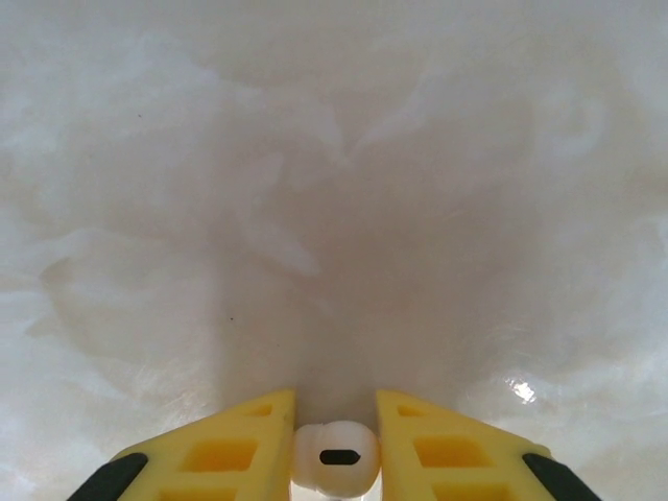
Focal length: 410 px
Measure how far the white earbud at (334, 459) and the spot at pixel (509, 450) are from each other. Answer: About 0.035 meters.
Is it more than 0.05 meters from the camera to the white earbud at (334, 459)? Answer: Yes.
how far is the spot at pixel (10, 332) from the spot at pixel (355, 447) in real life Answer: I'd say 0.079 meters.
I want to know how far the spot at pixel (461, 163) is from the camera. Answer: About 0.083 meters from the camera.
What's the camera depth reading for the spot at pixel (69, 392)? Answer: Maybe 0.092 meters.
How far into the scene is the spot at pixel (328, 228), counting from the camera? Answer: Around 0.086 meters.
Does the spot at pixel (615, 276) lie farther from the camera than the spot at pixel (509, 450)? Answer: Yes.
Length of the straight line joining the spot at pixel (69, 392) and the spot at pixel (328, 228)? Answer: Looks like 0.070 meters.
